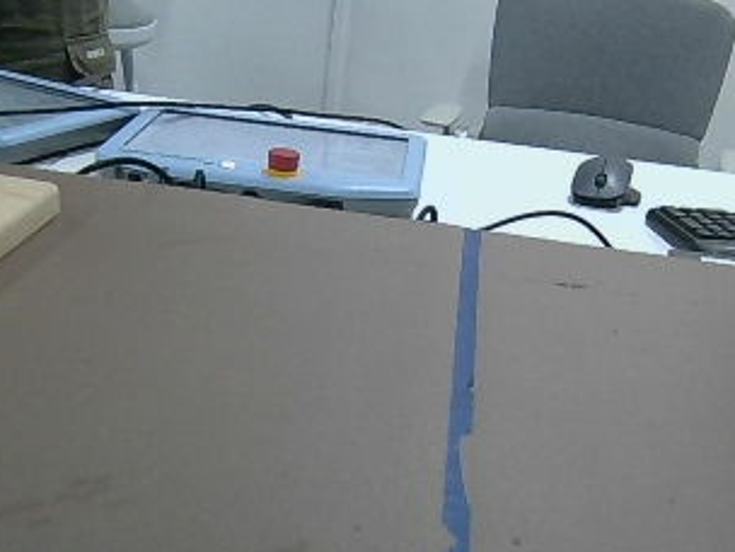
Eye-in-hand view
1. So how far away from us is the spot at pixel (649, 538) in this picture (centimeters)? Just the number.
38.8
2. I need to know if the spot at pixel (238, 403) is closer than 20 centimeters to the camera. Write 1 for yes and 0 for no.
0
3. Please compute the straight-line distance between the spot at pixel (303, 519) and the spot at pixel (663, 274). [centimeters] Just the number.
35.7
